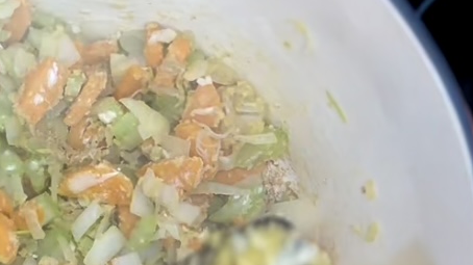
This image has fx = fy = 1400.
Input: What distance is the sautéed vegetable mixture at [21, 232] from the camera at?
a: 27.6 cm
b: 51.7 cm
Output: b: 51.7 cm
Input: dist the spot at [348, 89] to the green celery piece at [241, 208]?
a: 11.1 cm
b: 7.2 cm
Output: b: 7.2 cm
Input: The spot at [348, 89] is how far from the camera?
a: 29.5 cm
b: 45.4 cm
Output: b: 45.4 cm
Input: How far does the camera sit from the green celery piece at [241, 208]?
a: 51.1 cm
b: 84.8 cm
Output: a: 51.1 cm
Input: What's the distance between the spot at [33, 221] and the sautéed vegetable mixture at [21, 232], in cm?
Output: 0.6 cm.
Input: Find the distance between the spot at [47, 177] and the camera.
a: 123.1 cm
b: 52.2 cm
c: 80.1 cm
Output: b: 52.2 cm
